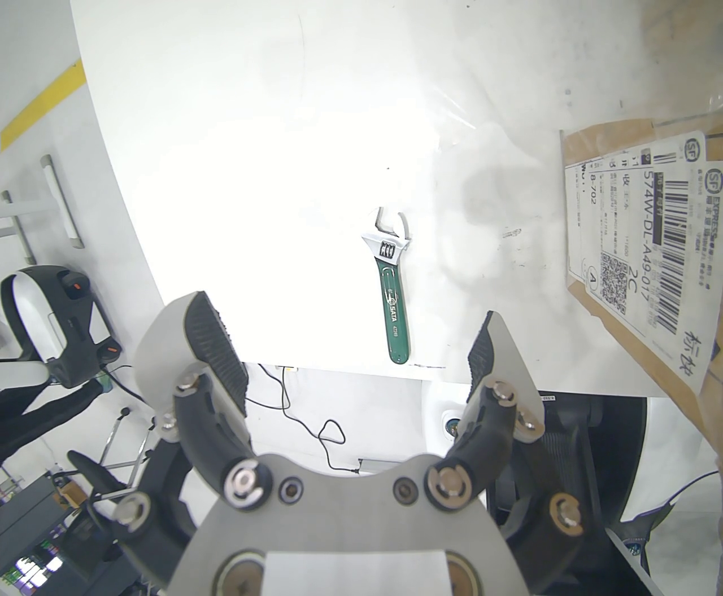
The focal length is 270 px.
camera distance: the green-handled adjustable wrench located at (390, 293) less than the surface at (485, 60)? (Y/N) N
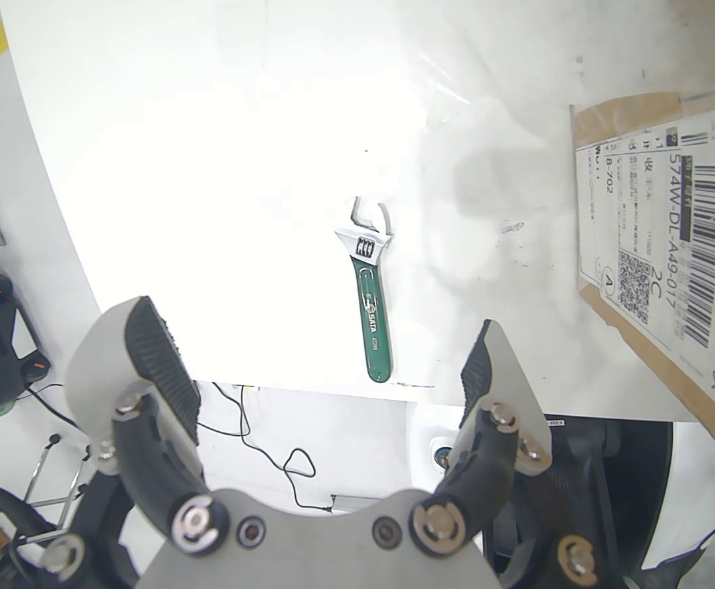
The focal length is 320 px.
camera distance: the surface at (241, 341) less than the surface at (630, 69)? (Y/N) N
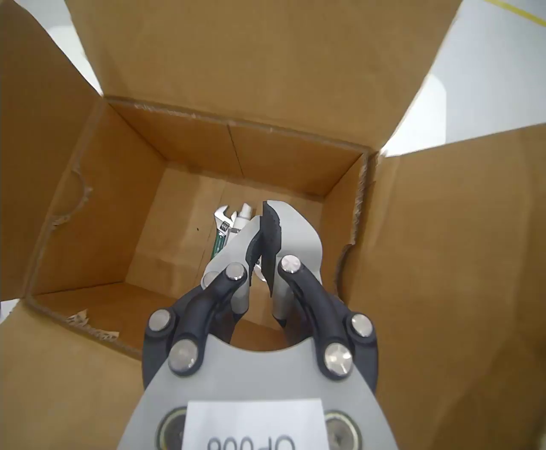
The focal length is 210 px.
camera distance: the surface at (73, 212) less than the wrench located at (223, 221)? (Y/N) Y
